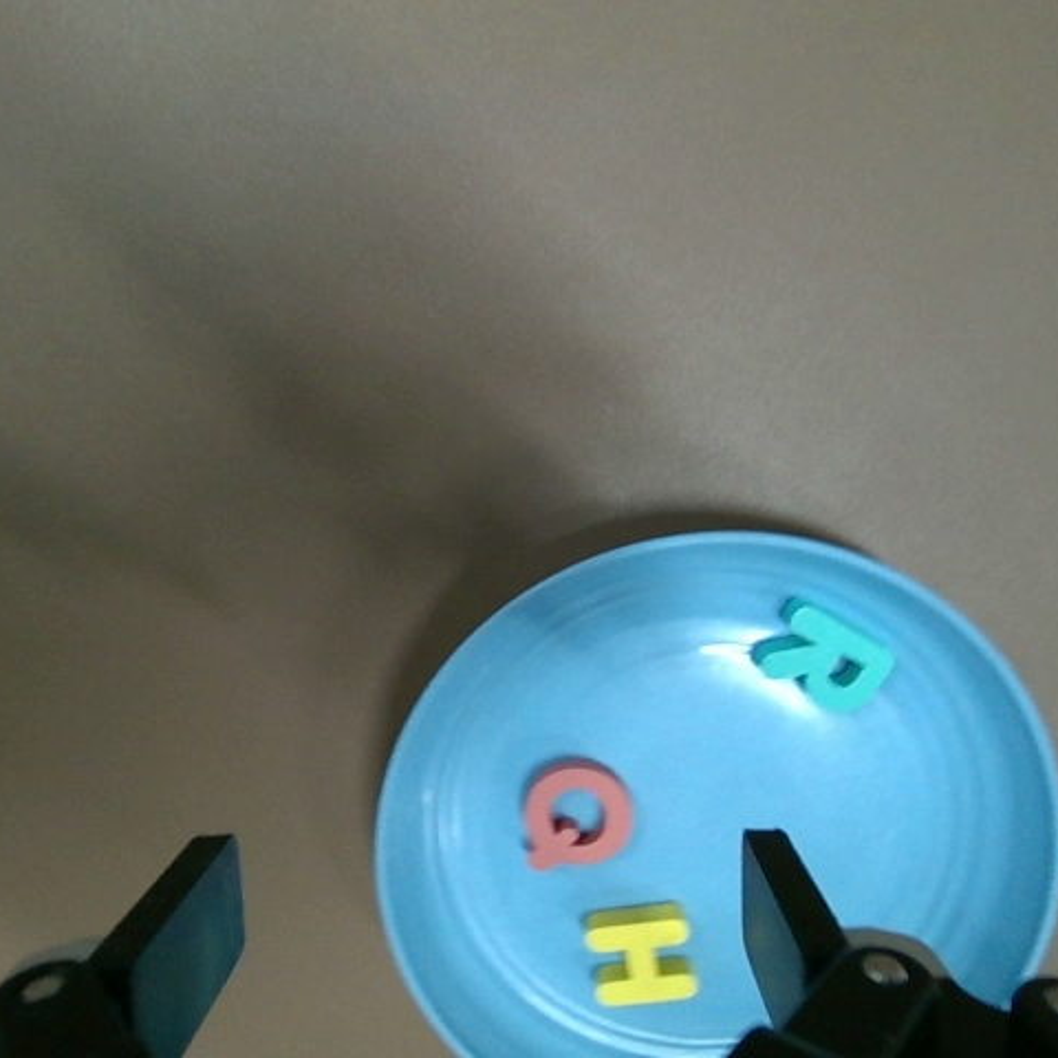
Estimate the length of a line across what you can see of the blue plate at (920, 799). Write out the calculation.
Real span ≈ 19.2 cm
Opposite edges: (378, 853), (1044, 731)
Span in the image = √((1044 − 378)² + (853 − 731)²) = 677 px
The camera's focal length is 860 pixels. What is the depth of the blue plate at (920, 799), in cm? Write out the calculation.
Depth = focal length × real span ÷ span in the image = 860 × 19.2 ÷ 677 = 24.4 cm
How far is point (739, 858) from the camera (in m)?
0.265
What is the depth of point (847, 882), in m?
0.265
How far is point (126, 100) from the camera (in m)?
0.236
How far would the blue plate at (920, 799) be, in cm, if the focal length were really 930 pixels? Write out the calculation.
Depth = focal length × real span ÷ span in the image = 930 × 19.2 ÷ 677 = 26.4 cm
